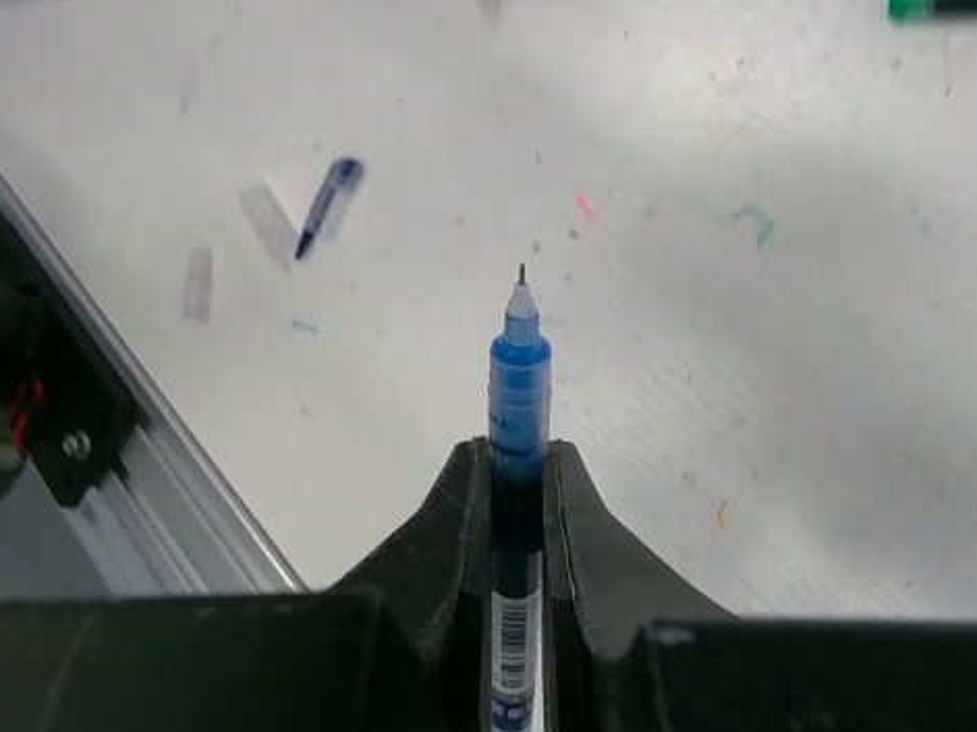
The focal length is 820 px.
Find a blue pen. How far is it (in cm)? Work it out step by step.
Pixel: (345, 173)
Endpoints: (304, 256), (353, 158)
Apparent size = √((353 - 304)² + (256 - 158)²) = 110 px
Real size ≈ 4.8 cm
Distance from the camera = focal length × real size / apparent size = 820 × 4.8 / 110 = 35.8 cm
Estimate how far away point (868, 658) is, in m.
0.033
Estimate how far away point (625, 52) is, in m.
0.291
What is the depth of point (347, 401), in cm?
34.1
